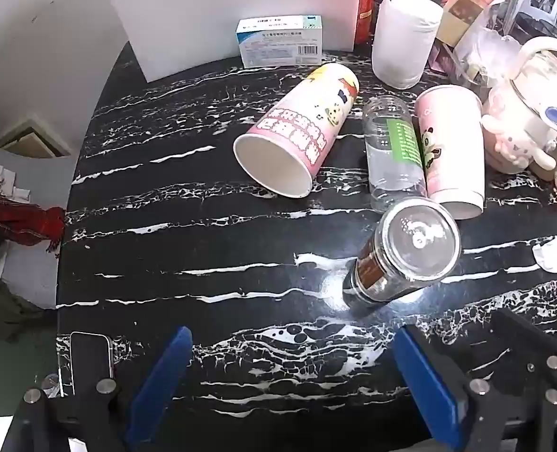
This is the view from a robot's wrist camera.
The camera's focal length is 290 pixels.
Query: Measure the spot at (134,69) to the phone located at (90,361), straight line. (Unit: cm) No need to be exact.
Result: I'd say 50 cm.
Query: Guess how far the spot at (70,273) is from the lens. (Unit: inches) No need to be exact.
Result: 13 in from the camera.
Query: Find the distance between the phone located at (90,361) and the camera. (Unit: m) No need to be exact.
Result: It's 0.27 m away.
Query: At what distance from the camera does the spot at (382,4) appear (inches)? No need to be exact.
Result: Approximately 11 in.
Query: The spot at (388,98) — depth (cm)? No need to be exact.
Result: The spot at (388,98) sits about 29 cm away.
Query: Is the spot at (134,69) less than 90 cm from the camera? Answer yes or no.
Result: Yes
